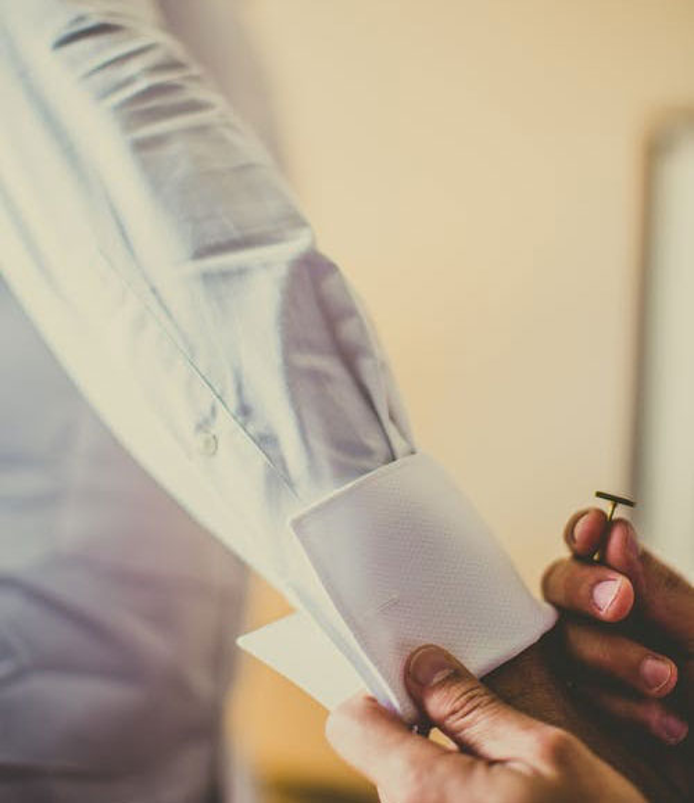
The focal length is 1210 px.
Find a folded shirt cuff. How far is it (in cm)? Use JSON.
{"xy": [417, 574], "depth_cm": 39.0}
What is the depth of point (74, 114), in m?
0.400
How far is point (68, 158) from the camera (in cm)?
40.0
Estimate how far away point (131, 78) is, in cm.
40.1
